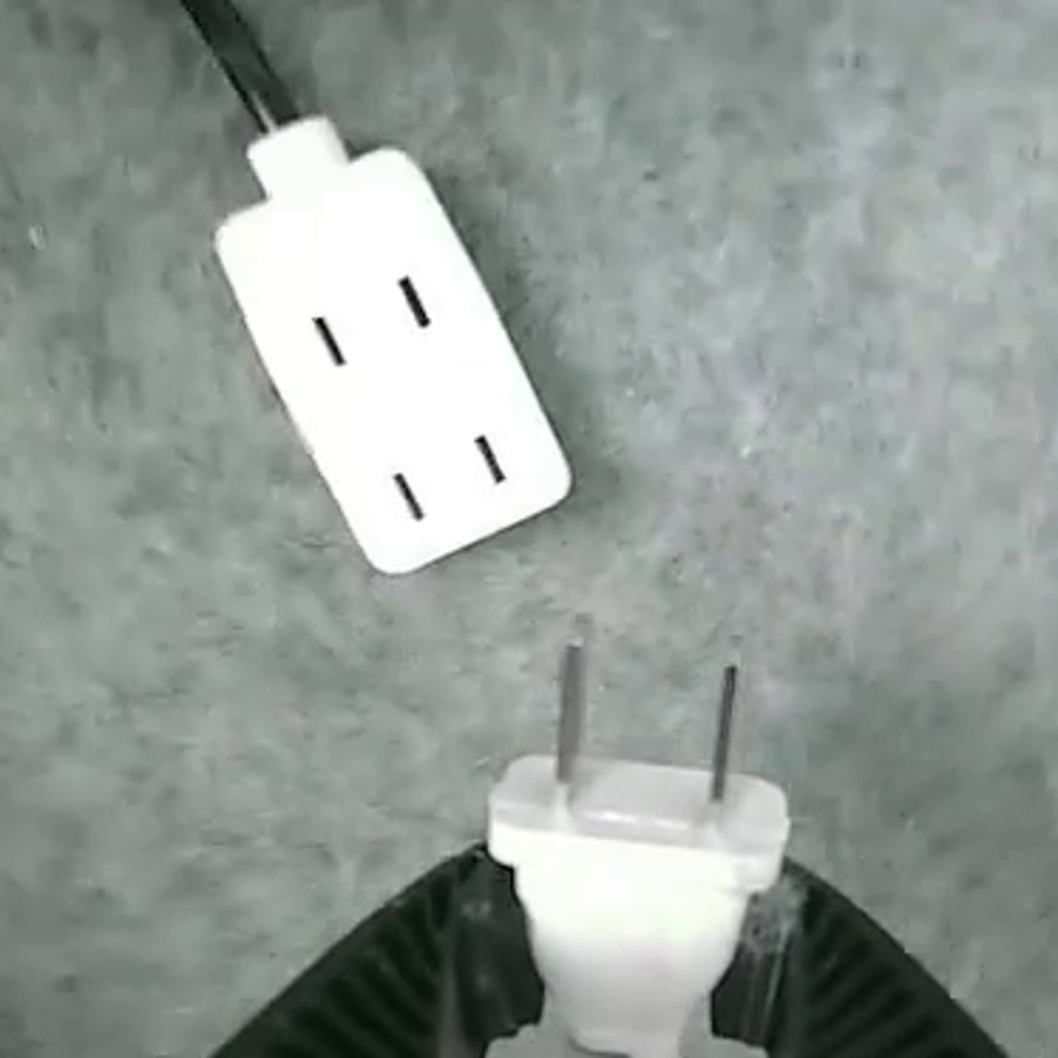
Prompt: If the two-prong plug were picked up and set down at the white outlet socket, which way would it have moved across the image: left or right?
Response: Left

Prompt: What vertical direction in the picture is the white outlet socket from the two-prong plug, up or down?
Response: Up

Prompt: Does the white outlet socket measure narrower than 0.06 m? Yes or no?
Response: Yes

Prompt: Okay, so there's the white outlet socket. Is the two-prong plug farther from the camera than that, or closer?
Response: Closer

